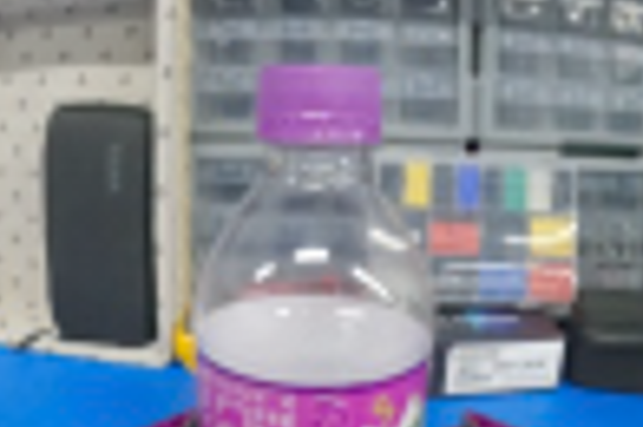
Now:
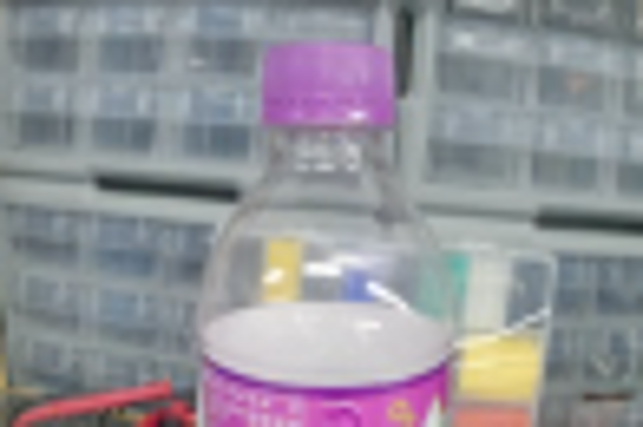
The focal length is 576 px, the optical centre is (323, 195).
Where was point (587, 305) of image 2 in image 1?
[597, 204]
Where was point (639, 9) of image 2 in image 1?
[616, 16]
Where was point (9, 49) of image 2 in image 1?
[198, 47]
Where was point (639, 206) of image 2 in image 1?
[623, 139]
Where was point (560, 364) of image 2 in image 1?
[585, 244]
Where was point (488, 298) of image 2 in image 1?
[540, 193]
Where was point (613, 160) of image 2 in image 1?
[604, 112]
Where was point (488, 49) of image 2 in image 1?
[526, 46]
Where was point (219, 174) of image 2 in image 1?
hidden
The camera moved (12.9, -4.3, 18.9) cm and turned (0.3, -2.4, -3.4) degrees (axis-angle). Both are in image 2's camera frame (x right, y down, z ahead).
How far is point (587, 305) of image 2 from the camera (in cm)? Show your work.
In image 1: (597, 204)
Lens distortion: too large to triangulate
Depth: about 34.8 cm
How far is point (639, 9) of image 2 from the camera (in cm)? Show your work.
In image 1: (616, 16)
Lens distortion: too large to triangulate
Depth: about 31.7 cm
